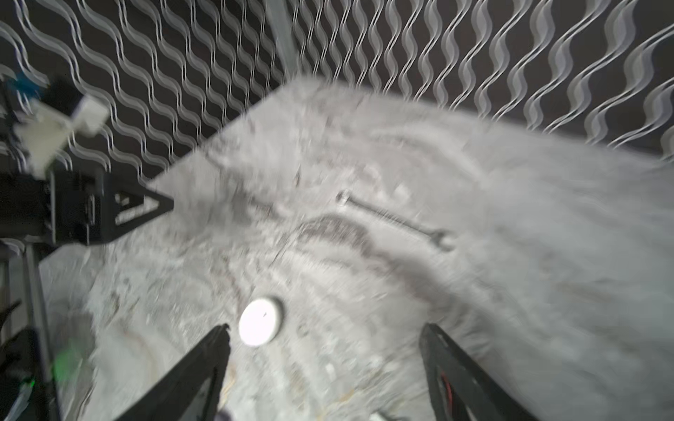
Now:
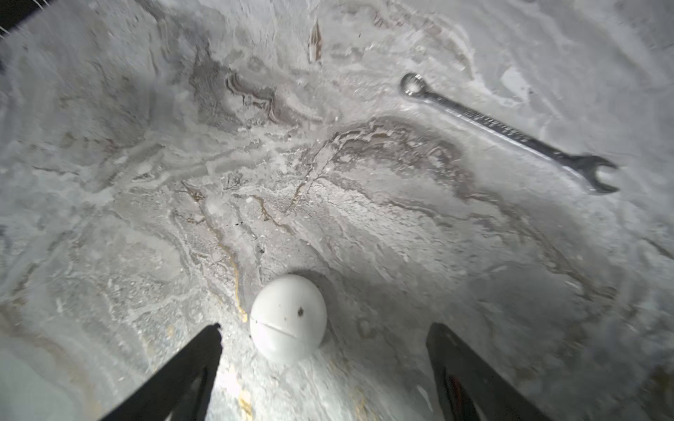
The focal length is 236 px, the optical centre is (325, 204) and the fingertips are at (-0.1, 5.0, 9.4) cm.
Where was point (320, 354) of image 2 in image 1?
[275, 345]
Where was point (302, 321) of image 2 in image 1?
[265, 320]
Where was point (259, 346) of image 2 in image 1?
[243, 339]
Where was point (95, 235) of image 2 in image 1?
[171, 281]
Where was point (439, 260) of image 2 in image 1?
[349, 291]
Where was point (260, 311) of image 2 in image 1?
[245, 315]
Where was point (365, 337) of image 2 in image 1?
[301, 336]
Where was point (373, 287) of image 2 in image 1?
[310, 307]
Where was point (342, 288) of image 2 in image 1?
[293, 307]
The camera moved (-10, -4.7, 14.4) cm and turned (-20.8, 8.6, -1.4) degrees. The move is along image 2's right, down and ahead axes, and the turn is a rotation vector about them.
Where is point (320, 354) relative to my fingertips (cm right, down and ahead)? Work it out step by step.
Match in image 1: (275, 345)
Lens distortion: small
Corrected for the turn = (275, 345) rotated by (20.8, -8.6, 1.4) degrees = (243, 248)
Shift in y = 248 - 354 = -106 px
Pixels from centre = 248 - 204 = 44 px
Depth = (focal length * move down - pixels from centre * move ahead) / shift = (236 * (-4.7) - 44 * 14.4) / (-106) = (-1109.2 - 633.6) / (-106) = -1742.8 / (-106) = 16.4 cm
Right of the camera ~ -0.3 cm
Down from the camera ~ 9.8 cm
From the fingertips = (right, down, depth) - fingertips = (-0.3, 9.8, 16.4) - (-0.1, 5.0, 9.4) = (-0.2, 4.8, 7.0) cm
Between the fingers? no
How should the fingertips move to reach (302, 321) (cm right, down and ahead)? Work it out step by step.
Match in image 1: (265, 320)
Lens distortion: small
Corrected for the turn = (265, 320) rotated by (20.8, -8.6, 1.4) degrees = (232, 227)
Shift in y = 227 - 321 = -94 px
Pixels from centre = 227 - 204 = 23 px
Depth = (focal length * move down - pixels from centre * move ahead) / shift = (236 * (-4.7) - 23 * 14.4) / (-94) = (-1109.2 - 331.2) / (-94) = -1440.4 / (-94) = 15.3 cm
Right of the camera ~ -1.5 cm
Down from the camera ~ 7.1 cm
From the fingertips = (right, down, depth) - fingertips = (-1.5, 7.1, 15.3) - (-0.1, 5.0, 9.4) = (-1.4, 2.1, 5.9) cm
Between the fingers? no
